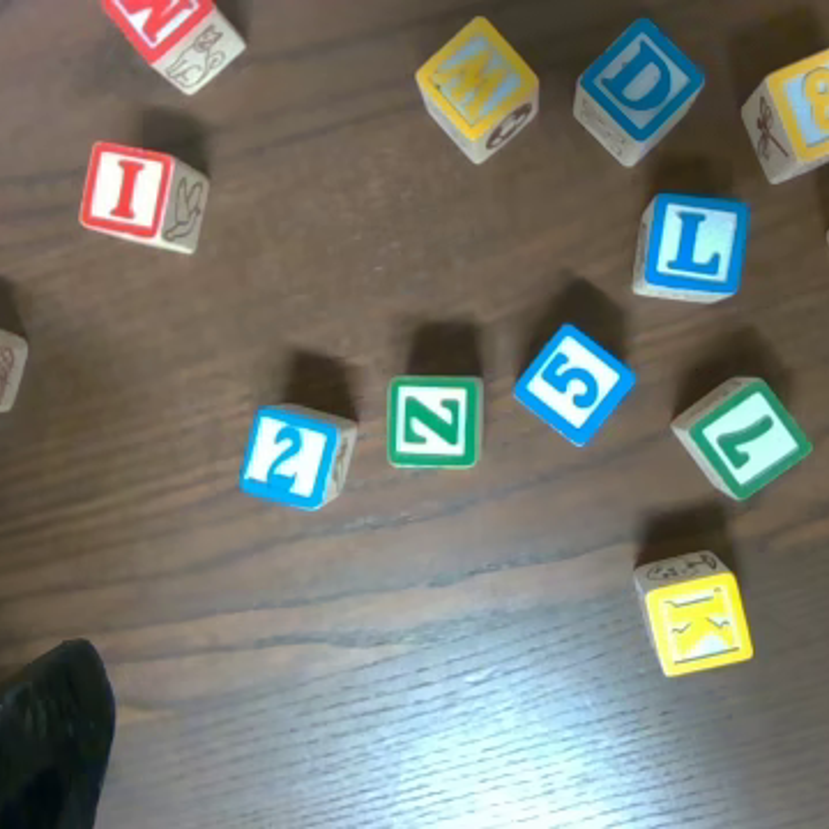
estimated width of the yellow-topped cube at x=477, y=79 (centimeters): 3.4
real distance the red-lettered cube at x=143, y=203 to the yellow-topped cube at x=477, y=79 (centimeters): 12.1
the red-lettered cube at x=143, y=203 distance from lens (centimeters): 25.6
